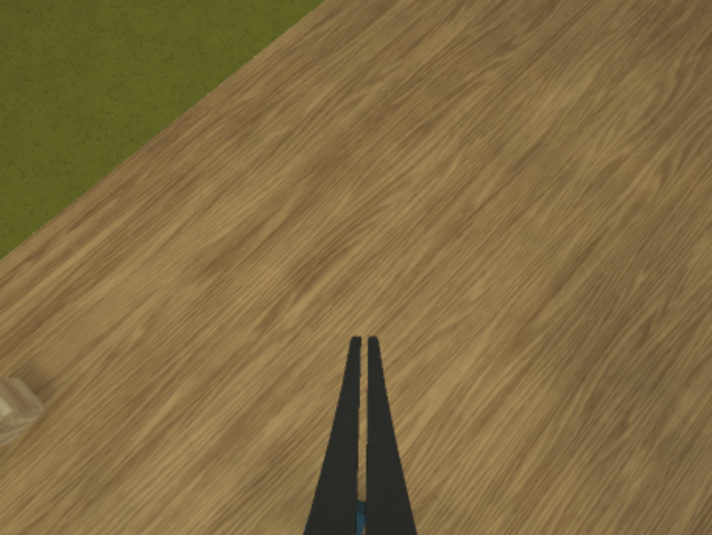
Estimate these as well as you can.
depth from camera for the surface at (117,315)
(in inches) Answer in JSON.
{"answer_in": 12.1}
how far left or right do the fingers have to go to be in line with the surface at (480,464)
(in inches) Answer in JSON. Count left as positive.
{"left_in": -3.0}
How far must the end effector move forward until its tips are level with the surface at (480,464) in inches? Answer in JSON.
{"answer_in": 1.0}
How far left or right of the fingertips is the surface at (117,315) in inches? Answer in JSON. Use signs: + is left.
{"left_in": 7.2}
